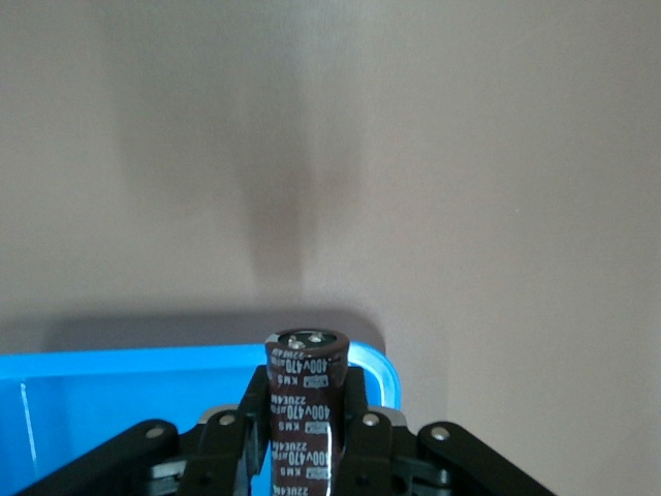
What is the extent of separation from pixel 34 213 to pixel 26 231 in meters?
0.013

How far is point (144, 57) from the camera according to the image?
0.226m

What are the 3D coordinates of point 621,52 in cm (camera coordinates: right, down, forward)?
(18.2, -12.6, 25.1)

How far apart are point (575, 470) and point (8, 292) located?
41.9 cm

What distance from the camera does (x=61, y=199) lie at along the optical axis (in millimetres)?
236

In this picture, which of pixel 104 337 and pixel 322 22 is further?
pixel 104 337

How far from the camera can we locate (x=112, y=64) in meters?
0.225

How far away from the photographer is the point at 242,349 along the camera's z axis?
230 millimetres

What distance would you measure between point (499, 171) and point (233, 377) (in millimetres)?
220

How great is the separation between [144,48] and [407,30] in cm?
15.3

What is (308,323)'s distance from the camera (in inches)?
10.44

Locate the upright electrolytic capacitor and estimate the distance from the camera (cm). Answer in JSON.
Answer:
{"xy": [304, 399], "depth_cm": 13.1}

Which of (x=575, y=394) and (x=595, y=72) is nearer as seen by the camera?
(x=595, y=72)

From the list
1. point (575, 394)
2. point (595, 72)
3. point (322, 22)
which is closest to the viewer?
point (322, 22)

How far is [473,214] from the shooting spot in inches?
10.30

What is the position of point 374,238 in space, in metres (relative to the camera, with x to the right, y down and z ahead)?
(0.026, -0.009, 0.258)

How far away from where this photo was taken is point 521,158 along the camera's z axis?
0.258m

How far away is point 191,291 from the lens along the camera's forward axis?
254 millimetres
